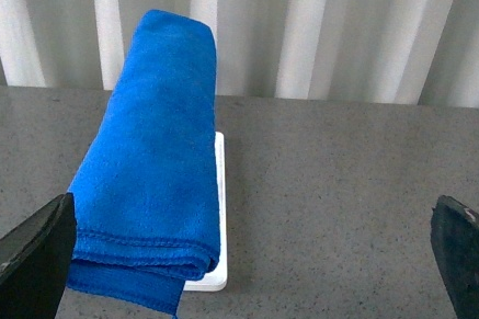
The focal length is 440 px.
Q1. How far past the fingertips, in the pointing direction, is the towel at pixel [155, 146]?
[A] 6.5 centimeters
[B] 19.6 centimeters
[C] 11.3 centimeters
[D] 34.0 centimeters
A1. B

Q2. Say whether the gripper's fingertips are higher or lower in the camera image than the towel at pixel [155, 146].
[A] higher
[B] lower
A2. B

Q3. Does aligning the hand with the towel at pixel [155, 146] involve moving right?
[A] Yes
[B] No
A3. B

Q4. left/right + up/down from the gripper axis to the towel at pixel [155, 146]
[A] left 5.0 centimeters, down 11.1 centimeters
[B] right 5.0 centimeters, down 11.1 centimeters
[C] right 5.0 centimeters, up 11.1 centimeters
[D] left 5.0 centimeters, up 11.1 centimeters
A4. A

